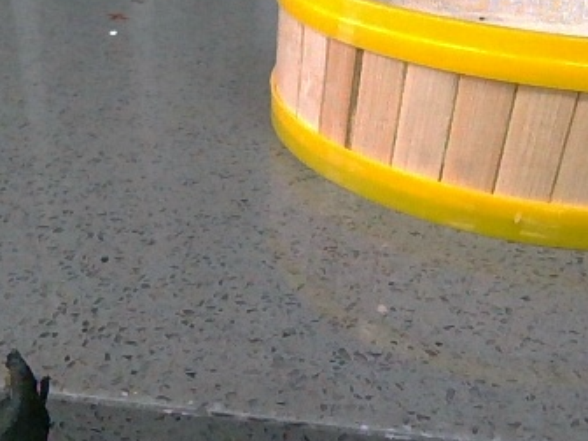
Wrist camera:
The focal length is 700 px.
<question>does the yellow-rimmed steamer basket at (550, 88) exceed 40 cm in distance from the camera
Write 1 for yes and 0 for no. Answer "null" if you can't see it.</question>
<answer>0</answer>
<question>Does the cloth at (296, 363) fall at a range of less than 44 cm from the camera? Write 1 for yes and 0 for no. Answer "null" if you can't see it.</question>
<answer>null</answer>
